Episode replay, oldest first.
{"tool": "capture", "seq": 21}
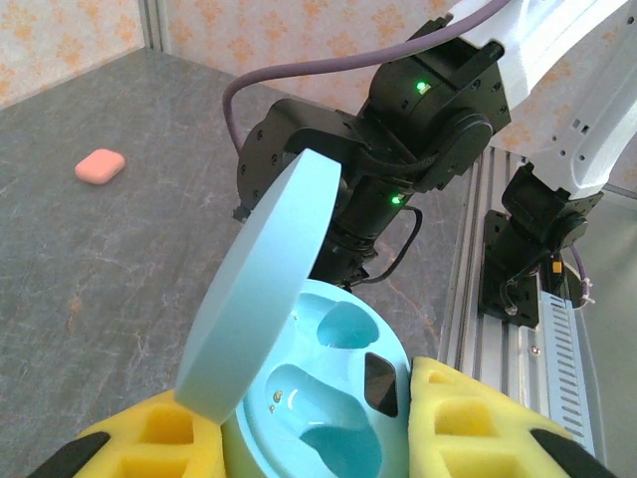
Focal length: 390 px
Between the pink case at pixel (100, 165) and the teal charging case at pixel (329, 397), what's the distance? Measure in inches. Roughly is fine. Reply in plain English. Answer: In the real scene, the pink case at pixel (100, 165) and the teal charging case at pixel (329, 397) are separated by 21 in, point to point.
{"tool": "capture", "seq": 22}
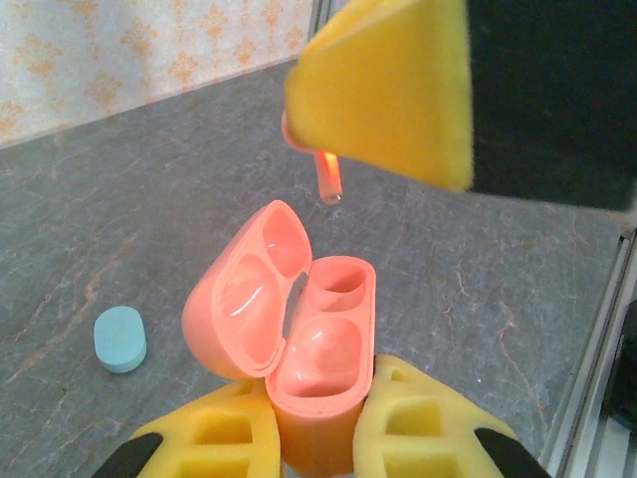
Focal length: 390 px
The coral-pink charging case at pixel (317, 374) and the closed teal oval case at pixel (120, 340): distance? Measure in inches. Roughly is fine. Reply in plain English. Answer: The coral-pink charging case at pixel (317, 374) and the closed teal oval case at pixel (120, 340) sit about 13 in from each other.
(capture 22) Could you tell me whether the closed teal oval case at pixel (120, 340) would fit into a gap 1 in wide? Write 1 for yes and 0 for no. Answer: 0
